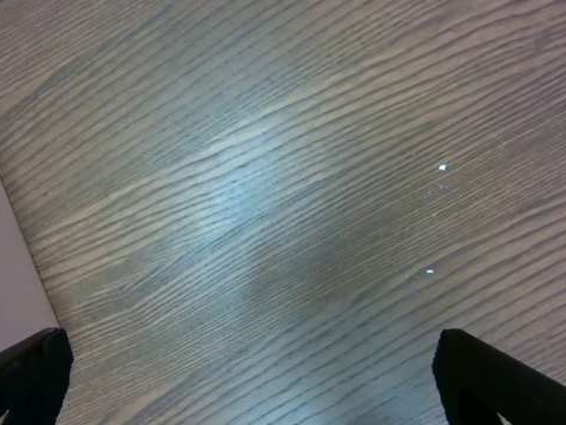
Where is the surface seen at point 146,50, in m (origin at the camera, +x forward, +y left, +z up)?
(0.313, 0.115, 0.137)

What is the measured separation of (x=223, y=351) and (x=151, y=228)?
0.12 meters

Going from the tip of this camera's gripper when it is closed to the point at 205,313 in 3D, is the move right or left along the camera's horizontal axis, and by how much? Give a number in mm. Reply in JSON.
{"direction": "left", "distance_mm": 55}

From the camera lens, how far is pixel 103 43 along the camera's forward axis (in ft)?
1.02

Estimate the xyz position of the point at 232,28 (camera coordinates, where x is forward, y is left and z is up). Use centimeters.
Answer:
(31.3, 4.2, 15.2)

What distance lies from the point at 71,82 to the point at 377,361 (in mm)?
346

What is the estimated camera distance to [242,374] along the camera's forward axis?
1.021 ft

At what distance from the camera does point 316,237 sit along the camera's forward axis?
31.2 centimetres

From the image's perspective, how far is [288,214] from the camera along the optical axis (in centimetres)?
31.2

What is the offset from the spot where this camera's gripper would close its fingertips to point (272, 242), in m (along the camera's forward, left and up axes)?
(0.218, 0.000, 0.010)

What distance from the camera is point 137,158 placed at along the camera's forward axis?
31.2 cm

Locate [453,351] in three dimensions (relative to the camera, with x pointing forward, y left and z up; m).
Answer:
(0.090, -0.038, -0.031)

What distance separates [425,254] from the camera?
313 mm

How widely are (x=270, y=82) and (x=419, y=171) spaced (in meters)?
0.14

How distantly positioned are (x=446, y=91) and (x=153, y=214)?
0.26 meters

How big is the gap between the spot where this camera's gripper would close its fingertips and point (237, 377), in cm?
24.0

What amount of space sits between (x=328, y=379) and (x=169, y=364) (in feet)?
0.43

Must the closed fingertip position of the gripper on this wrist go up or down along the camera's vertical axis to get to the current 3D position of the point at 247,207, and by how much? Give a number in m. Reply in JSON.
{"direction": "up", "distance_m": 0.039}

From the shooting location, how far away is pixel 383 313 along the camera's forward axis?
0.31 m

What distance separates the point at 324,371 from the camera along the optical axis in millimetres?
312

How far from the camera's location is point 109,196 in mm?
312

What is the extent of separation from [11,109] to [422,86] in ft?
1.14
